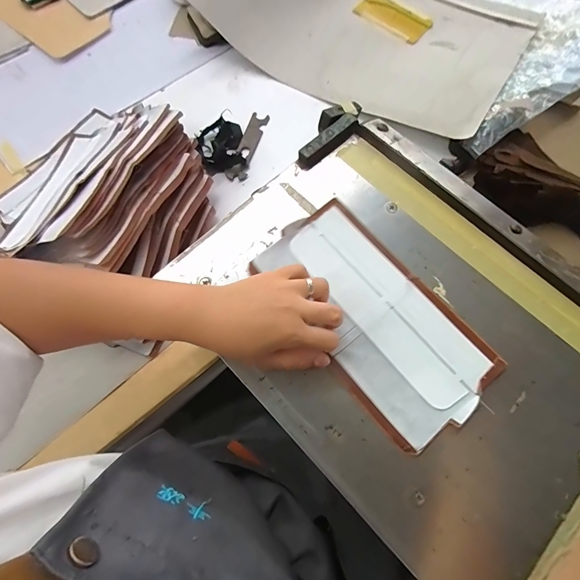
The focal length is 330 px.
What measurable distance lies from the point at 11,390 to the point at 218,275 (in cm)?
18.2

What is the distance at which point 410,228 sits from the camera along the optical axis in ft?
1.150

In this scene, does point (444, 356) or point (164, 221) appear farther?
point (164, 221)

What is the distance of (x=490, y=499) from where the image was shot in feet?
0.894

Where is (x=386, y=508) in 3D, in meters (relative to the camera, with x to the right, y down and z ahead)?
(0.079, 0.180, 0.273)

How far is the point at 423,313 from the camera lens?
318 millimetres

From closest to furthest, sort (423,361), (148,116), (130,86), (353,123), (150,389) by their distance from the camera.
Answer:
(423,361) → (353,123) → (150,389) → (148,116) → (130,86)

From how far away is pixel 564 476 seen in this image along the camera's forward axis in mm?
280

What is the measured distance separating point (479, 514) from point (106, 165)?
55.0cm

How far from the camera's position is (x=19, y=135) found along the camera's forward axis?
2.366 ft

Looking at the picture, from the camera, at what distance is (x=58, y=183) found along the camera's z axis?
1.691 ft

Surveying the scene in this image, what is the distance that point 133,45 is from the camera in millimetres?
663

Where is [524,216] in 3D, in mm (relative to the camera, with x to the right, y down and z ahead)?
(352, -110, 496)

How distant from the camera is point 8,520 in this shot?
15.4 centimetres

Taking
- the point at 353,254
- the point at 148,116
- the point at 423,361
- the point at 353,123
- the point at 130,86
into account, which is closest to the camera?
the point at 423,361

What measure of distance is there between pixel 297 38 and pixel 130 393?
2.192 feet

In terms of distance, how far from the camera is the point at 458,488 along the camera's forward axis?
0.274 m

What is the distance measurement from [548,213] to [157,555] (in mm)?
600

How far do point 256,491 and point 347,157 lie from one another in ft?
1.269

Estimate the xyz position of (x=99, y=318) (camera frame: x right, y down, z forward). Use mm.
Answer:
(-157, 23, 271)

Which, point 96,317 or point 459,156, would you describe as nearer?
point 96,317

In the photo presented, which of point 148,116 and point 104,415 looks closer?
point 104,415

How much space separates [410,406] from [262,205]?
24.6 centimetres
